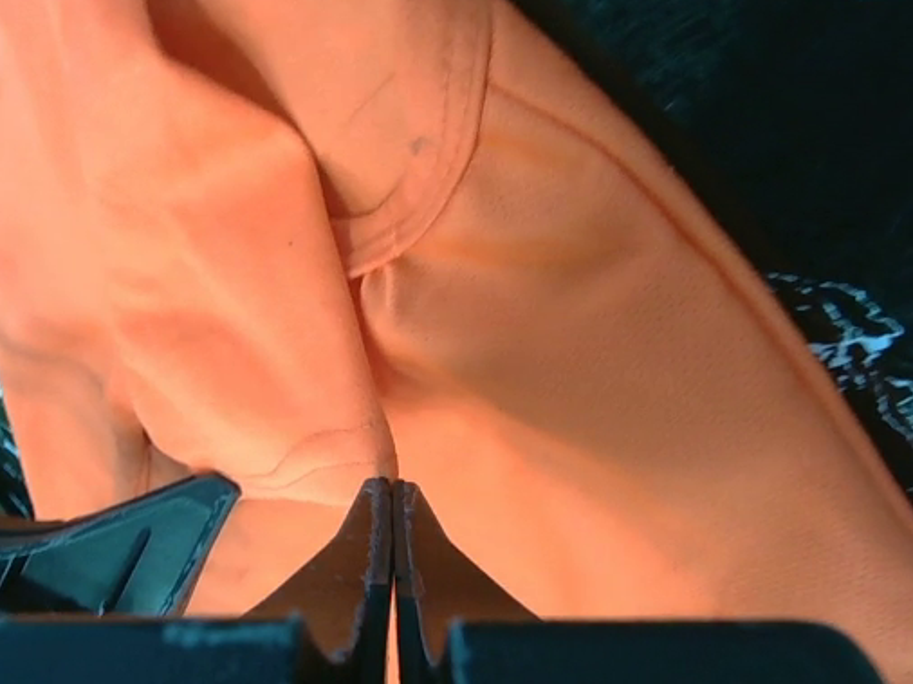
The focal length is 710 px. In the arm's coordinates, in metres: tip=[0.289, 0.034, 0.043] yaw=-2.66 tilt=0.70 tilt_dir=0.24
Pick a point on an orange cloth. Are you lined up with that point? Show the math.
Orange cloth: at (314, 231)
Going straight down, the gripper lands at: (464, 432)
Gap right in the image ≈ -0.039 m
Gap up in the image ≈ 0.041 m
Image right, in the arm's axes = (cos(yaw), sin(yaw)) = (cos(-2.66), sin(-2.66)) = (-0.886, -0.463)
Image up, in the arm's axes = (-sin(yaw), cos(yaw)) = (0.463, -0.886)
Move = gap right × image right + gap up × image up = -0.039 × (-0.886, -0.463) + 0.041 × (0.463, -0.886) = (0.054, -0.018) m
Goal = tip + move = (0.289, 0.034) + (0.054, -0.018) = (0.343, 0.016) m
Distance to move = √(0.054² + (-0.018)²) = 0.057 m
Lined up (within 0.02 m)? 0.057 ≥ 0.02, so no
